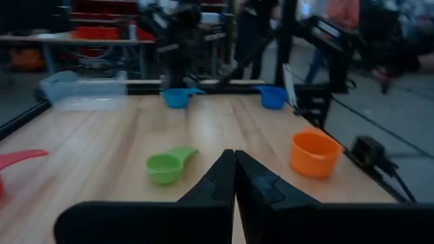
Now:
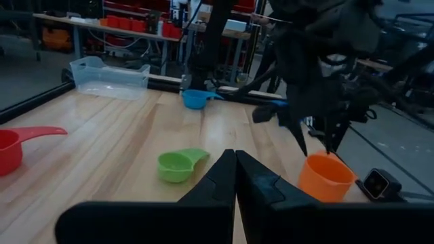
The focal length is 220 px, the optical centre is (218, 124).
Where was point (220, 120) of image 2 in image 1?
[205, 115]
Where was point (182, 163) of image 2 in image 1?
[171, 163]
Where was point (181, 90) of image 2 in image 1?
[161, 91]
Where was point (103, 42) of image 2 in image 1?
[76, 55]
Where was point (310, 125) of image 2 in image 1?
[294, 105]
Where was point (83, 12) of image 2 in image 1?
[51, 27]
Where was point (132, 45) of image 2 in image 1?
[107, 53]
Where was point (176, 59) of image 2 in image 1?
[154, 61]
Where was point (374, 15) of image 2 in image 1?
moved
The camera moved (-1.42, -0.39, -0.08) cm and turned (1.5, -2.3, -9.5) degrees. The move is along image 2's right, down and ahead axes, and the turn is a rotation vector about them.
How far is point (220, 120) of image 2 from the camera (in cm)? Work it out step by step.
Match in image 1: (205, 115)
Lens distortion: small
Without the rotation = (205, 115) rotated by (-1.5, 2.3, 9.5) degrees = (215, 119)
Disparity in x = 215 − 220 = -5 px, too small to triangulate
Estimated depth ≈ 62.0 cm
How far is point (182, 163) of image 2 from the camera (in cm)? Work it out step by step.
Match in image 1: (171, 163)
Lens distortion: small
Without the rotation = (171, 163) rotated by (-1.5, 2.3, 9.5) degrees = (174, 161)
Disparity in x = 174 − 182 = -8 px, too small to triangulate
Estimated depth ≈ 38.2 cm
